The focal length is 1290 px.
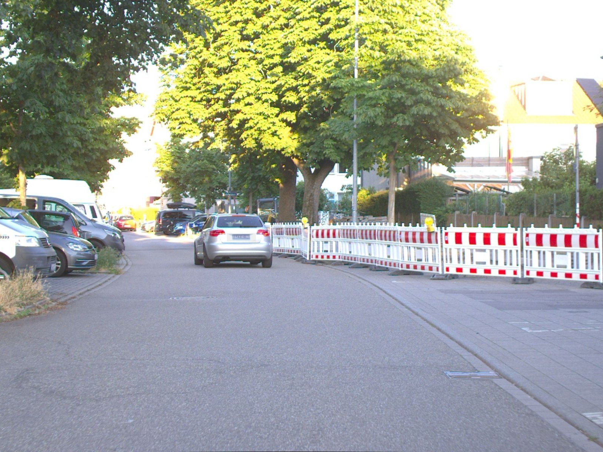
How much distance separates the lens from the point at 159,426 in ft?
28.6

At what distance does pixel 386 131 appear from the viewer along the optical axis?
3722cm

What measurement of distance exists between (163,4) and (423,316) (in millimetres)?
7311

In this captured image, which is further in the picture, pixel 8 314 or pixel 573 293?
pixel 573 293

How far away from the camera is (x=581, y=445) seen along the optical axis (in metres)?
8.70

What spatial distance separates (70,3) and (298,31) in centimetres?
3121

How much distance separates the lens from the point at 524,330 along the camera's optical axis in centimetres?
1634

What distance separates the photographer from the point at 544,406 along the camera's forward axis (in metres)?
10.4

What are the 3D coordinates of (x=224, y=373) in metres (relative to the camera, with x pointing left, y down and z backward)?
(0.70, 1.33, -11.79)

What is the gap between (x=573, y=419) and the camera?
954 cm

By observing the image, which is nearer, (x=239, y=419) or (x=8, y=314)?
(x=239, y=419)

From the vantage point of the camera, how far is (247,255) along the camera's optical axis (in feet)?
106

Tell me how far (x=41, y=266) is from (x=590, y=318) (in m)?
9.10

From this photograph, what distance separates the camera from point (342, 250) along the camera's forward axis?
120 feet

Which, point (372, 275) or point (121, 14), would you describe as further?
point (372, 275)

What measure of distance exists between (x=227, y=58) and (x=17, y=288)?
34.7 metres

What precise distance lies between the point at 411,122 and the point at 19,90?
35.2 ft

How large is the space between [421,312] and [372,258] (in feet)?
45.4

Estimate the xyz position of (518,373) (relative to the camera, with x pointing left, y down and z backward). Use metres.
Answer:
(-2.04, 1.39, -12.21)

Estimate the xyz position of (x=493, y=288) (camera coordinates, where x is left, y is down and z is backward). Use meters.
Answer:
(-3.72, 1.21, -25.08)

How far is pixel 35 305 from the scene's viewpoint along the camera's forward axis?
19.1 m

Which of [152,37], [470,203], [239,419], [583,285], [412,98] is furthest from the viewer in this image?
[470,203]

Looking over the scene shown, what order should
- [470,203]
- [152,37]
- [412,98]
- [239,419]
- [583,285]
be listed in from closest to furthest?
[239,419] < [152,37] < [583,285] < [412,98] < [470,203]
